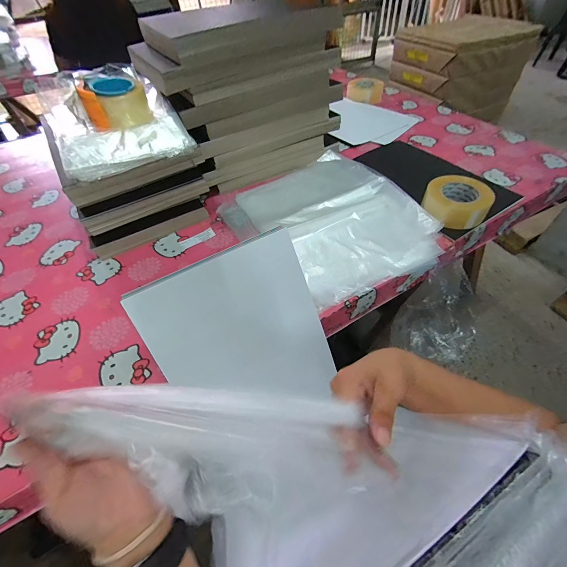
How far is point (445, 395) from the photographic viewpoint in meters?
0.307

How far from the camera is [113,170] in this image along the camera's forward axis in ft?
1.643

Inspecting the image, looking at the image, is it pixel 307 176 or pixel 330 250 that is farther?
pixel 307 176

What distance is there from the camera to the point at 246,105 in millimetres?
671

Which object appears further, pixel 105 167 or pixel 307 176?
pixel 307 176

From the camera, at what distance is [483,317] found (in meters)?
1.328

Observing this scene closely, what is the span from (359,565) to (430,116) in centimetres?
120.1

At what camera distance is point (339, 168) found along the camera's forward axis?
778 mm

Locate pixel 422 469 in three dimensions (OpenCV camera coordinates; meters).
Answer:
(0.129, 0.173, 0.266)

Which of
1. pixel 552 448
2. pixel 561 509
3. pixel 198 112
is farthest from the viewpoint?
pixel 198 112

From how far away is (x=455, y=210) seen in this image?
1.972 feet

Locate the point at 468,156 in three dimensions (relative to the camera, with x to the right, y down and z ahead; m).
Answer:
(0.526, -0.363, 0.812)

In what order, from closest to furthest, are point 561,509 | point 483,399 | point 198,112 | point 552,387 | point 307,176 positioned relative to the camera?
point 561,509
point 483,399
point 198,112
point 307,176
point 552,387

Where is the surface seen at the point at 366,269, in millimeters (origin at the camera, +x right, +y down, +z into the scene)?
(164, -28, 563)

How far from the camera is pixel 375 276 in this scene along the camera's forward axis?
0.551 metres

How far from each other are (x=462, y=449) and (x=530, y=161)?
2.868 feet

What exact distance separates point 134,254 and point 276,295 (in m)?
0.374

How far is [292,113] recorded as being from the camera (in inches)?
28.67

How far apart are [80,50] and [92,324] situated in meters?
1.531

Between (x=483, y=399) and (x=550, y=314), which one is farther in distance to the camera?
(x=550, y=314)

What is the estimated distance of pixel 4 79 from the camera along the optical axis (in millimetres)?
1487

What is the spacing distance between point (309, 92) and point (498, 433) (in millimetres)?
761

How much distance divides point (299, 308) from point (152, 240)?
402 millimetres
